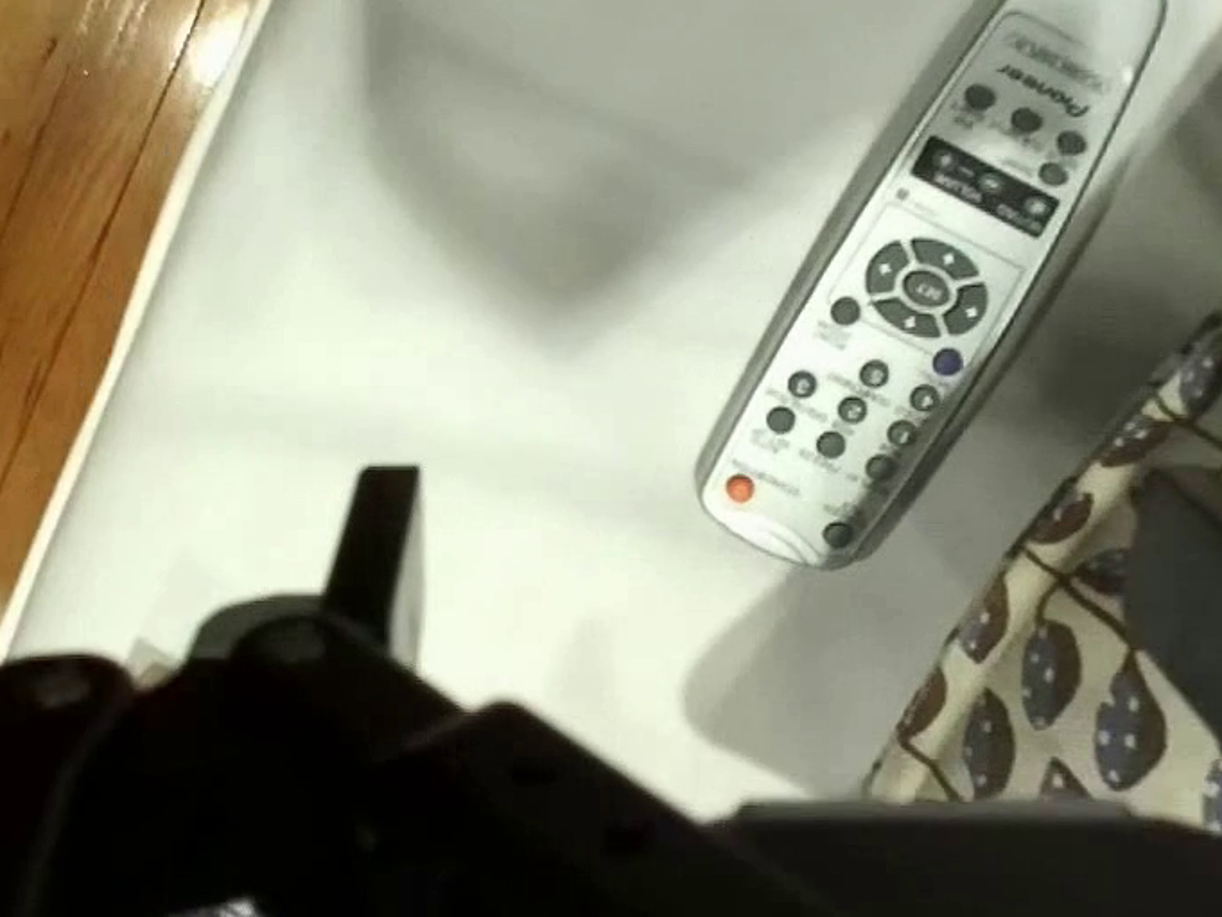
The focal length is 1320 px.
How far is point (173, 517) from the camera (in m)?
0.362
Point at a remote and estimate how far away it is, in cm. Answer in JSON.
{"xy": [971, 203], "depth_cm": 31.3}
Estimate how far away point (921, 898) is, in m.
0.088
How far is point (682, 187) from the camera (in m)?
0.326
